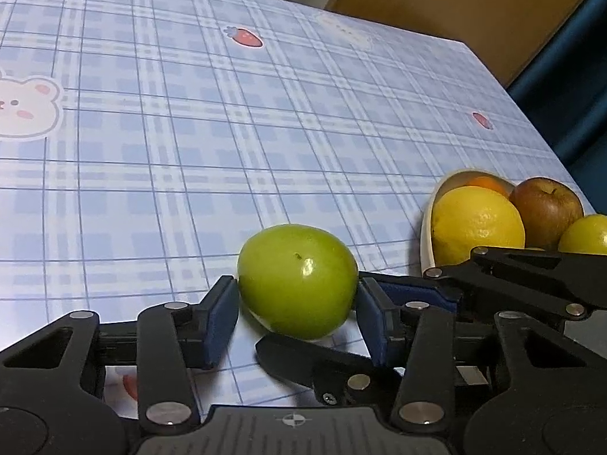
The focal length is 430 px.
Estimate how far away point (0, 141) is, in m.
0.16
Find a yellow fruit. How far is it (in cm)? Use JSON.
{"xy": [470, 215], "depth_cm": 20.6}
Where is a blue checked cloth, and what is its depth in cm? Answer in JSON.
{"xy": [218, 114], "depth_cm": 24.0}
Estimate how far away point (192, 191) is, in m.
0.20
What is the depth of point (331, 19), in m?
0.41
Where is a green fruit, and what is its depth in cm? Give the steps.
Location: (298, 274)
Endpoints: (282, 333), (308, 226)
Size in pixels = √((308 − 282)² + (333 − 226)²) = 110 px
Actual size ≈ 3.9 cm
Depth = focal length × actual size / size in pixels = 430 × 3.9 / 110 = 15.2 cm
